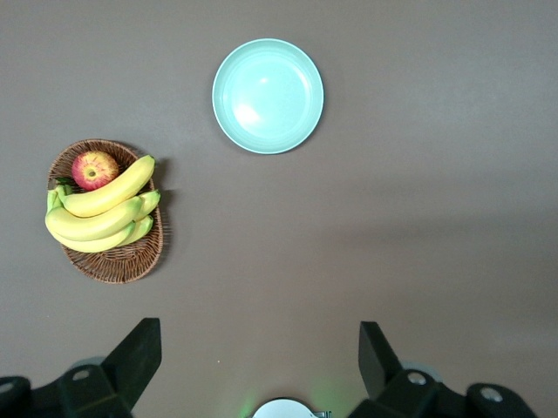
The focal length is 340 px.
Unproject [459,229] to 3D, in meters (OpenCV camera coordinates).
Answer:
(0.353, 0.033, 0.667)

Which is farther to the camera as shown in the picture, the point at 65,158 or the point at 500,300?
the point at 500,300

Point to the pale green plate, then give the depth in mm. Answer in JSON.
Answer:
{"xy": [268, 97], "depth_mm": 621}

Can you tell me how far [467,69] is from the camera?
0.612 m

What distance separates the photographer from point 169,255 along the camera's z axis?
684 mm

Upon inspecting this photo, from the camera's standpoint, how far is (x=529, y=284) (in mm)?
686

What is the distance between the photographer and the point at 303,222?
667mm

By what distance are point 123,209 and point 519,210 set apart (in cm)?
74.2

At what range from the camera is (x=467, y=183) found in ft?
2.132

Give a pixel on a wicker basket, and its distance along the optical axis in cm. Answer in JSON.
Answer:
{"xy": [114, 262], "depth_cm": 67.9}

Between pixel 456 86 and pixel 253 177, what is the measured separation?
0.412 meters

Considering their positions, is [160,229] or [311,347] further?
[311,347]

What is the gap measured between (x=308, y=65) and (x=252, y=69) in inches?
3.99

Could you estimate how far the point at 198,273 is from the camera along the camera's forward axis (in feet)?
2.266

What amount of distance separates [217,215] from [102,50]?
0.367 m

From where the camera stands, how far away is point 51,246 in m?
0.685

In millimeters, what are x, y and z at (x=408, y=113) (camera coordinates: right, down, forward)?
(236, -185, 627)

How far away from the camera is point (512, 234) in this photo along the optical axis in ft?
2.191

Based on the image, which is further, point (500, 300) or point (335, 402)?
point (335, 402)
